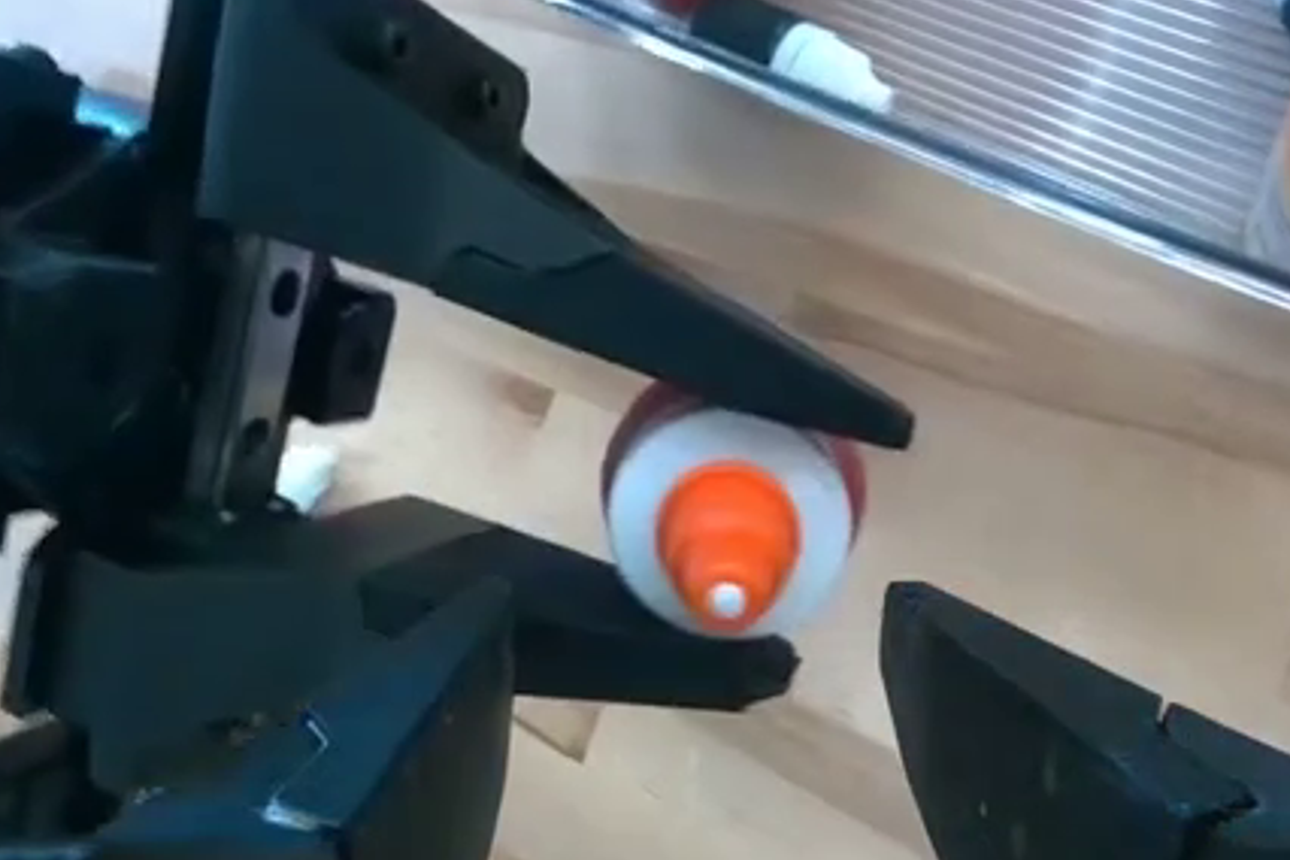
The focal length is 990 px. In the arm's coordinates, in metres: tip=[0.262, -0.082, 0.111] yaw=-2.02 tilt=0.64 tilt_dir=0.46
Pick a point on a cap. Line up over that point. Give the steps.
Cap: at (728, 534)
Going straight down, the gripper lands at: (720, 637)
Gap right in the image ≈ 0.003 m
Gap up in the image ≈ 0.012 m
Image right, in the arm's axes = (cos(yaw), sin(yaw)) = (cos(-2.02), sin(-2.02)) = (-0.434, -0.901)
Image up, in the arm's axes = (-sin(yaw), cos(yaw)) = (0.901, -0.434)
Move = gap right * image right + gap up * image up = 0.003 * (-0.434, -0.901) + 0.012 * (0.901, -0.434) = (0.010, -0.008) m
Target = tip + move = (0.262, -0.082) + (0.010, -0.008) = (0.272, -0.090) m
Length of the move = sqrt(0.010^2 + (-0.008)^2) = 0.013 m
Lined up before moving (within 0.02 m)? 0.013 < 0.02, so yes
